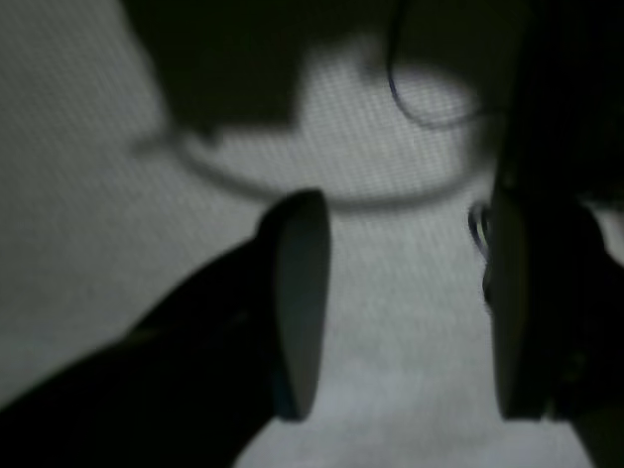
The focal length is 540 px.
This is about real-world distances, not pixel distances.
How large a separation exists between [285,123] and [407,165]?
0.039 meters

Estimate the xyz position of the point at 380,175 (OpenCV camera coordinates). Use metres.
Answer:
(0.022, -0.018, 0.171)

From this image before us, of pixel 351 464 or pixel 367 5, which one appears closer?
pixel 367 5

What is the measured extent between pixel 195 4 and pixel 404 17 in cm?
5.6

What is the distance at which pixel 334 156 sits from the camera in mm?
170

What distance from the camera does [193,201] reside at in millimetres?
182

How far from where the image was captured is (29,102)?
17.5 cm

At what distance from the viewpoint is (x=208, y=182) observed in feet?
0.587

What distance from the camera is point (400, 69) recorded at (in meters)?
0.156

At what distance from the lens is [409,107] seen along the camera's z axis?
16.1cm

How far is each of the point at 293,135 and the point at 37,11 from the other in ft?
0.239

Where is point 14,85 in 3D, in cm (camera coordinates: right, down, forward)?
(-8.1, -4.1, 17.4)

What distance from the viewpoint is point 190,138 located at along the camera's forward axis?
6.85 inches

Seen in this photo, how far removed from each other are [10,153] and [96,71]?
3.8 centimetres

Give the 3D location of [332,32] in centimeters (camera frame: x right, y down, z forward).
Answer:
(0.7, -5.6, 15.6)

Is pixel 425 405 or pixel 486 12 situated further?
pixel 425 405

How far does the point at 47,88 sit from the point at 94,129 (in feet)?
0.051

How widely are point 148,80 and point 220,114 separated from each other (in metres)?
0.021

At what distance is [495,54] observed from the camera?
150 mm

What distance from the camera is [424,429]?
21.0 centimetres

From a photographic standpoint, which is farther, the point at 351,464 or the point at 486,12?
the point at 351,464
